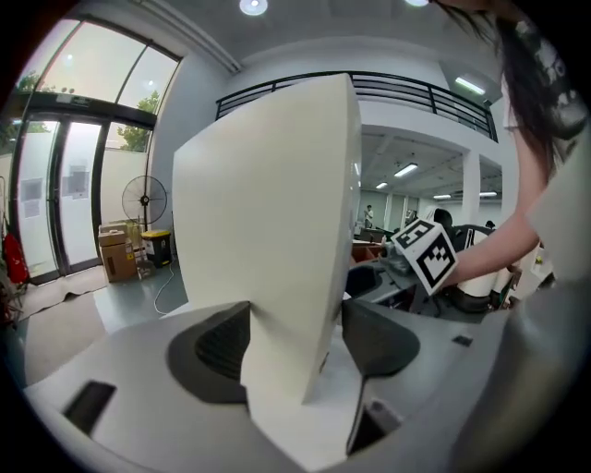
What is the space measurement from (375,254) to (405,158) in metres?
3.813

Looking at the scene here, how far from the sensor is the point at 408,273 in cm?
14.8

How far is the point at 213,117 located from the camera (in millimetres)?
2449

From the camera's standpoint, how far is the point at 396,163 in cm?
309.8

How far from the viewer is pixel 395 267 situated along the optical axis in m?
0.166

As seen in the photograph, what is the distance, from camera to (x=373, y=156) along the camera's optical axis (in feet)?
9.726

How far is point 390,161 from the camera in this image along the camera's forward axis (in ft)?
10.059

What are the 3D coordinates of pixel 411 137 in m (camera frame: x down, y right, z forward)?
(-1.573, 1.867, 1.575)

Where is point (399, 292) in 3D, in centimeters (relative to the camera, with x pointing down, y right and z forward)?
(7.0, 12.4, 13.7)

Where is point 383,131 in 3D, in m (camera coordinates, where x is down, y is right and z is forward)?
(-1.619, 1.382, 1.674)

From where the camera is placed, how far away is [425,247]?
0.135m

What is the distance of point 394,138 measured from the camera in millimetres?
2050

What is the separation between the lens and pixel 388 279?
16.5cm
